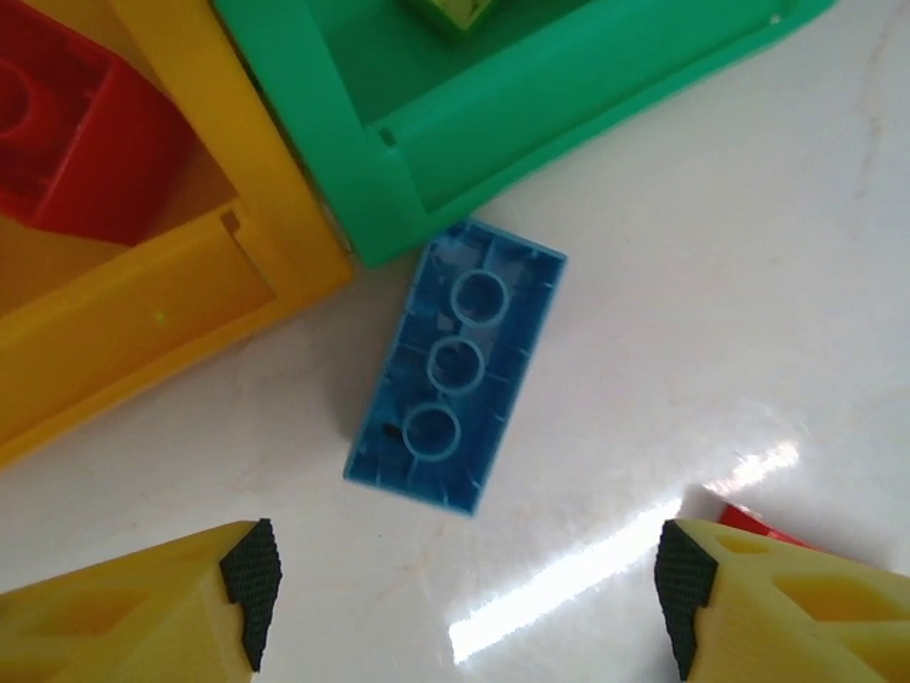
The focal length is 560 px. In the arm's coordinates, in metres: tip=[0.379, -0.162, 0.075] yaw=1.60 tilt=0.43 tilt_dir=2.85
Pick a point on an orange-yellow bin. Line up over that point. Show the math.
Orange-yellow bin: at (172, 285)
Going straight down, the gripper lands at: (442, 488)
Offset right in the image ≈ -0.049 m
Offset up in the image ≈ 0.044 m
Image right, in the arm's axes = (cos(yaw), sin(yaw)) = (cos(1.60), sin(1.60)) = (-0.029, 1.000)
Image up, in the arm's axes = (-sin(yaw), cos(yaw)) = (-1.000, -0.029)
Move = offset right * image right + offset up * image up = -0.049 * (-0.029, 1.000) + 0.044 * (-1.000, -0.029) = (-0.043, -0.050) m
Goal = tip + move = (0.379, -0.162) + (-0.043, -0.050) = (0.336, -0.212) m
Length of the move = sqrt((-0.043)^2 + (-0.050)^2) = 0.066 m
Already lined up (within 0.02 m)? 0.066 >= 0.02, so no
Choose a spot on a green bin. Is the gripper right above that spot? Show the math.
Green bin: at (428, 128)
Going straight down, the gripper lands at: (442, 488)
Offset right in the image ≈ -0.004 m
Offset up in the image ≈ 0.071 m
Image right, in the arm's axes = (cos(yaw), sin(yaw)) = (cos(1.60), sin(1.60)) = (-0.029, 1.000)
Image up, in the arm's axes = (-sin(yaw), cos(yaw)) = (-1.000, -0.029)
Move = offset right * image right + offset up * image up = -0.004 * (-0.029, 1.000) + 0.071 * (-1.000, -0.029) = (-0.071, -0.006) m
Goal = tip + move = (0.379, -0.162) + (-0.071, -0.006) = (0.308, -0.168) m
Length of the move = sqrt((-0.071)^2 + (-0.006)^2) = 0.071 m
Lined up (within 0.02 m)? 0.071 >= 0.02, so no
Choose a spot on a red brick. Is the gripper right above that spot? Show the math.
Red brick: at (71, 128)
Going straight down, the gripper lands at: (442, 488)
Offset right in the image ≈ -0.065 m
Offset up in the image ≈ 0.071 m
Image right, in the arm's axes = (cos(yaw), sin(yaw)) = (cos(1.60), sin(1.60)) = (-0.029, 1.000)
Image up, in the arm's axes = (-sin(yaw), cos(yaw)) = (-1.000, -0.029)
Move = offset right * image right + offset up * image up = -0.065 * (-0.029, 1.000) + 0.071 * (-1.000, -0.029) = (-0.069, -0.067) m
Goal = tip + move = (0.379, -0.162) + (-0.069, -0.067) = (0.310, -0.229) m
Length of the move = sqrt((-0.069)^2 + (-0.067)^2) = 0.096 m
Lined up (within 0.02 m)? 0.096 >= 0.02, so no
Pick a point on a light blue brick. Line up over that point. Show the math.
Light blue brick: at (455, 364)
Going straight down, the gripper lands at: (442, 488)
Offset right in the image ≈ 0.004 m
Offset up in the image ≈ 0.028 m
Image right, in the arm's axes = (cos(yaw), sin(yaw)) = (cos(1.60), sin(1.60)) = (-0.029, 1.000)
Image up, in the arm's axes = (-sin(yaw), cos(yaw)) = (-1.000, -0.029)
Move = offset right * image right + offset up * image up = 0.004 * (-0.029, 1.000) + 0.028 * (-1.000, -0.029) = (-0.028, 0.003) m
Goal = tip + move = (0.379, -0.162) + (-0.028, 0.003) = (0.351, -0.159) m
Length of the move = sqrt((-0.028)^2 + 0.003^2) = 0.028 m
Already lined up (within 0.02 m)? 0.028 >= 0.02, so no
